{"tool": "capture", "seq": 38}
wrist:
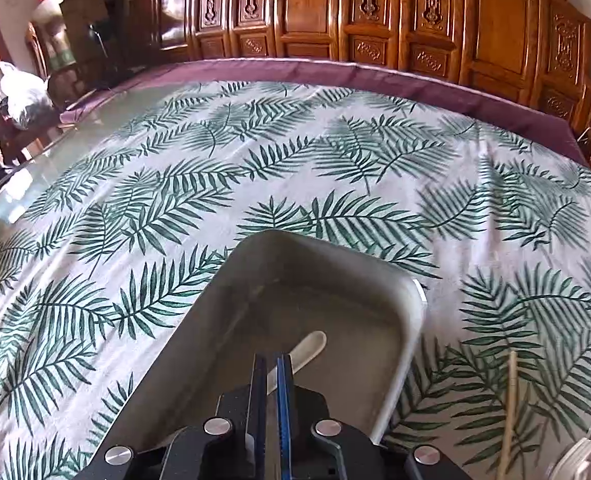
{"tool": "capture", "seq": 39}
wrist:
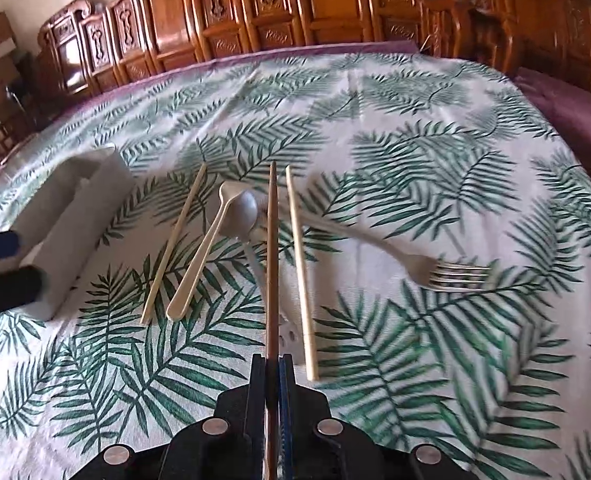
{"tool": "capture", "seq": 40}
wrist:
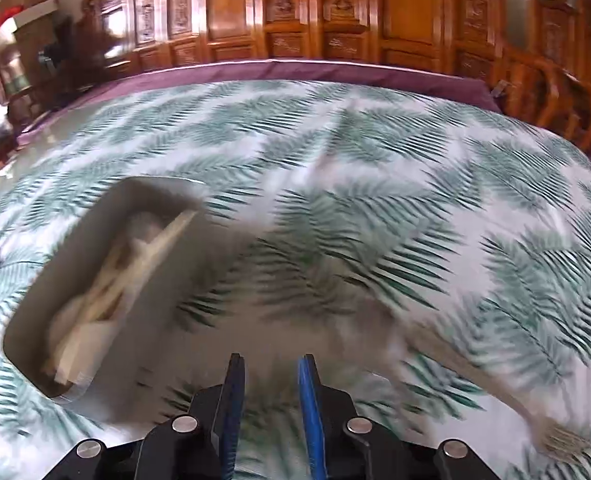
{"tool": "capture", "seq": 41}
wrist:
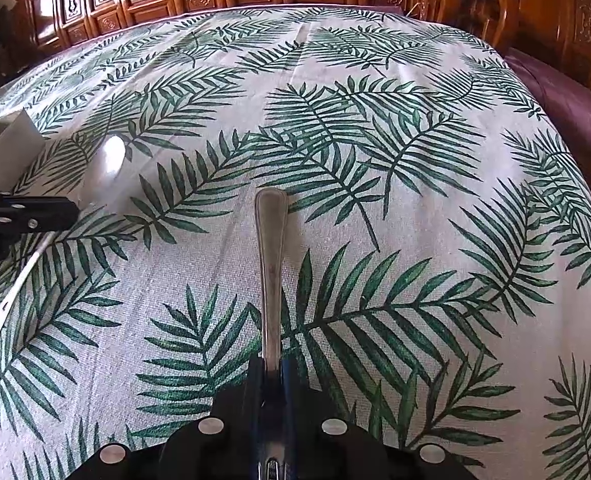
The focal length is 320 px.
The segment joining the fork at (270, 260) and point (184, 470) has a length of 0.110 meters.
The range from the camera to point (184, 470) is 0.053 meters.
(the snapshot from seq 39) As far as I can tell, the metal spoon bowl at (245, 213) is 0.256 meters from the camera.
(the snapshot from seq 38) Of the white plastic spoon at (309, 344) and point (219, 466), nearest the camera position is point (219, 466).
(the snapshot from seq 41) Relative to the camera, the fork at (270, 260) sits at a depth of 0.155 meters.
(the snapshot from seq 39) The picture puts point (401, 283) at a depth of 0.199 meters.
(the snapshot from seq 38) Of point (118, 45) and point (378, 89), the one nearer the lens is point (378, 89).
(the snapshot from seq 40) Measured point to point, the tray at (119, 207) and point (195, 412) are 0.271 meters apart.
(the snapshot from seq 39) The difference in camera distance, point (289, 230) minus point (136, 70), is -1.002 meters.
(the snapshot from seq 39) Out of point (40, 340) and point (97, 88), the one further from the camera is point (97, 88).
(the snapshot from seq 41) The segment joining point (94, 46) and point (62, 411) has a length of 0.730 meters.
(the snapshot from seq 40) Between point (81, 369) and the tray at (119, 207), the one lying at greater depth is the tray at (119, 207).
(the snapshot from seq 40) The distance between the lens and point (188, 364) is 0.202 meters.
